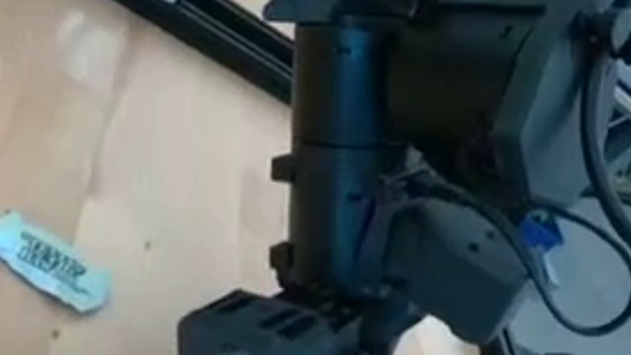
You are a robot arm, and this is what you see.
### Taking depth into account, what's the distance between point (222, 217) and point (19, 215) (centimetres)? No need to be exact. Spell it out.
thirteen centimetres

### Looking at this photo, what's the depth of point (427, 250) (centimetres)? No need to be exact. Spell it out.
thirty centimetres

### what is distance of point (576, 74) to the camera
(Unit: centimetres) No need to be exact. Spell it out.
twenty-five centimetres

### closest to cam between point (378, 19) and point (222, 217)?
point (378, 19)

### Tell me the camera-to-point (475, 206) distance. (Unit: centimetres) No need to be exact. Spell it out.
twenty-eight centimetres

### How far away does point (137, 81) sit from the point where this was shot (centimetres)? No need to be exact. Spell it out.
forty-nine centimetres

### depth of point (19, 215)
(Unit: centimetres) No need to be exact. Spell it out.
thirty-four centimetres

